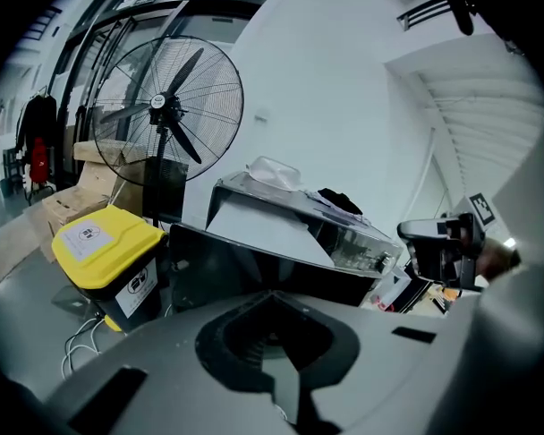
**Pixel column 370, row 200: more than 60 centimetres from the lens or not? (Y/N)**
Y

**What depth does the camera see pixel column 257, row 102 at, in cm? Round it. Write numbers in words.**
seventy-five centimetres

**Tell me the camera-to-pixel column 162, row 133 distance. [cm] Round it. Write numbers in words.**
fifty-three centimetres

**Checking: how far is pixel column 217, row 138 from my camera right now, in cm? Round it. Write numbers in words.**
sixty-one centimetres

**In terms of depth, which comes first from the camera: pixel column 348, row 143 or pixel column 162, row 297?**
pixel column 162, row 297

